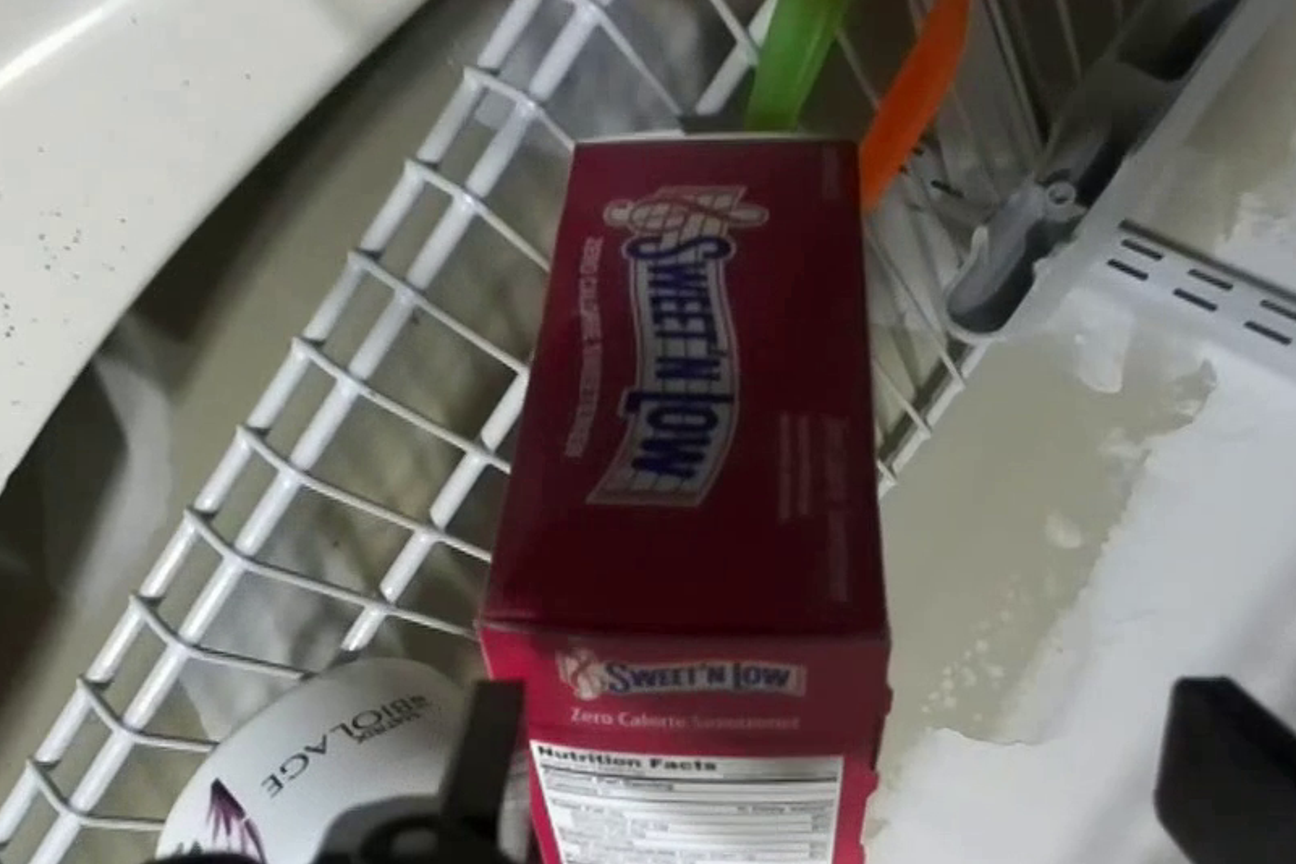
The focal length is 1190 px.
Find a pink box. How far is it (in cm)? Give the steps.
Location: (699, 473)
Edge pixels: (495, 541), (880, 541)
Apparent size = 880 - 495 = 385 px
Real size ≈ 6.4 cm
Distance = focal length * real size / apparent size = 1190 * 6.4 / 385 = 19.8 cm
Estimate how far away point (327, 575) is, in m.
0.304
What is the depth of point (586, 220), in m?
0.253
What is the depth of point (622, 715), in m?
0.199
